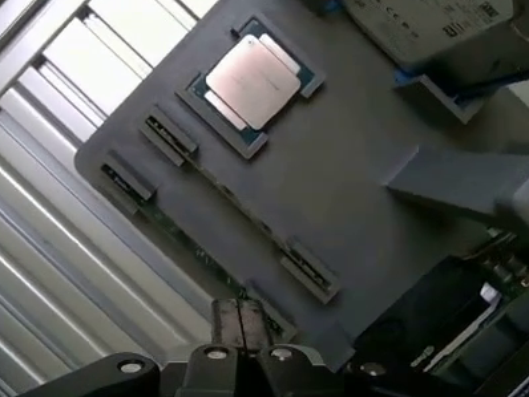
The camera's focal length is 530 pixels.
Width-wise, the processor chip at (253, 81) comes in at 4.7 centimetres.
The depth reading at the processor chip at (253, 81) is 28.9 centimetres.
